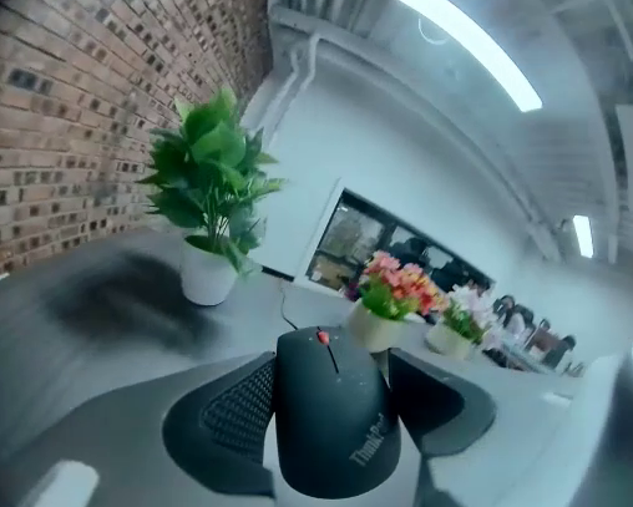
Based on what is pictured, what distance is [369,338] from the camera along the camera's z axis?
346mm

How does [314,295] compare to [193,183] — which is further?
[314,295]

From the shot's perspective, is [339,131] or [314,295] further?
[339,131]

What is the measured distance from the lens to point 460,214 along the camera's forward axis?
93.57 inches

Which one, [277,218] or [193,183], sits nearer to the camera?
[193,183]

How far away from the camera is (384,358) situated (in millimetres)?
344

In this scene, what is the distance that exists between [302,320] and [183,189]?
31.3 centimetres

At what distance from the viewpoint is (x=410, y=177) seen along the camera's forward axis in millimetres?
2179

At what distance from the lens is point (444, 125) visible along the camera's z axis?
1.569 m

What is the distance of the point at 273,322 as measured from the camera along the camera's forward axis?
33.4 centimetres

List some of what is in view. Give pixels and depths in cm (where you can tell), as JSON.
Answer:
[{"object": "green plant", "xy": [211, 192], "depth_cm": 23.7}, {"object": "bench", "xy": [16, 335]}, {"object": "computer mouse", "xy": [330, 416]}]

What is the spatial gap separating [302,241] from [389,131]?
173.7 cm

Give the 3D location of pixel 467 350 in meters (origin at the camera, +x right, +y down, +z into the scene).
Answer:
(0.441, 0.282, 0.410)

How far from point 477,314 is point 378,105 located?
2.512 meters

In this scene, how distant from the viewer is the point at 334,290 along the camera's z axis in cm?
259.5

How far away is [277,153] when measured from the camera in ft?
6.372

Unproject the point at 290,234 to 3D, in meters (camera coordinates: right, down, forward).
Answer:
(-0.301, -0.221, 2.204)

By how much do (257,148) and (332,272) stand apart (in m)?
2.336
